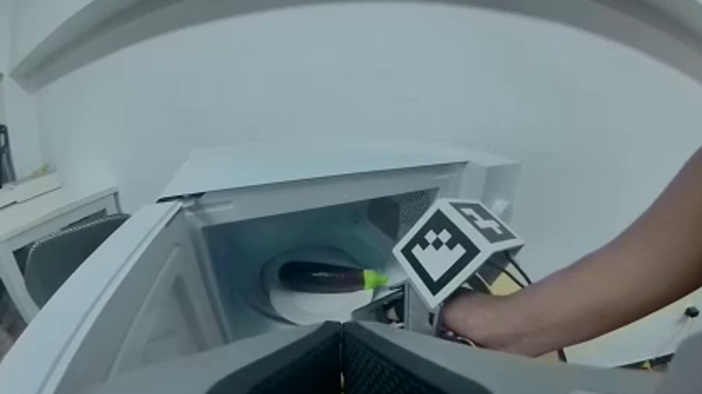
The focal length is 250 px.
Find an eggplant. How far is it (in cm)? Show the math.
Location: (318, 274)
Edge pixels: (278, 274), (382, 283)
Size in pixels = sqrt((382 - 278)**2 + (283 - 274)**2) = 104 px
True size ~ 16.8 cm
Distance from the camera = focal length * true size / size in pixels = 250 * 16.8 / 104 = 40.4 cm
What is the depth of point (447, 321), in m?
0.187
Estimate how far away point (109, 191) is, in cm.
90.0
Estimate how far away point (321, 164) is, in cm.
28.7
